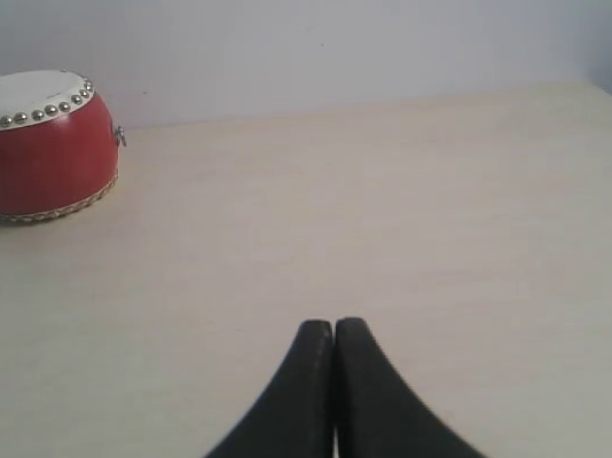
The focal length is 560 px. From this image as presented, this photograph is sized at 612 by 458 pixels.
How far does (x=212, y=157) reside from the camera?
593 millimetres

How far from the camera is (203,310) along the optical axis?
1.321ft

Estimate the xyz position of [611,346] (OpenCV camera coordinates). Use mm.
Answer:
(187, 72, 347)

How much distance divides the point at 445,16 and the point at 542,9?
0.112 m

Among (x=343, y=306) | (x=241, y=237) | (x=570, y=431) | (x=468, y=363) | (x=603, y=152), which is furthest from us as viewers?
(x=603, y=152)

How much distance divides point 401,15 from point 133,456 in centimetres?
51.5

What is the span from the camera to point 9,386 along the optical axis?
1.187ft

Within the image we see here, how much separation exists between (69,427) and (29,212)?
0.773ft

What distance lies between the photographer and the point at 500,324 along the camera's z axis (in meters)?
0.368

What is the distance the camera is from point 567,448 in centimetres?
29.5

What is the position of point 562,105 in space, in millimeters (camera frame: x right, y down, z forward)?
(292, -141, 634)

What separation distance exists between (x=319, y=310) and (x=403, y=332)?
6.0 cm

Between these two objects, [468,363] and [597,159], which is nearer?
[468,363]

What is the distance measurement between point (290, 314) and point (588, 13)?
516 mm

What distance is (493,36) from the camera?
64.5 cm

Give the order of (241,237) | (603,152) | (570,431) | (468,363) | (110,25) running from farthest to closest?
1. (110,25)
2. (603,152)
3. (241,237)
4. (468,363)
5. (570,431)

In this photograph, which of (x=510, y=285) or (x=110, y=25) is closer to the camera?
(x=510, y=285)

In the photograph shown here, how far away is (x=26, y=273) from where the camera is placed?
45.5 cm

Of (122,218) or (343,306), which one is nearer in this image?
(343,306)

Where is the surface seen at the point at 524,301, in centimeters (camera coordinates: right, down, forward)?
(14.9, 4.9, 38.4)

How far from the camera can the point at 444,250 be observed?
1.429ft

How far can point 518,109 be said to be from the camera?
63.4 cm

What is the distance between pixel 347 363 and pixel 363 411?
0.015 meters
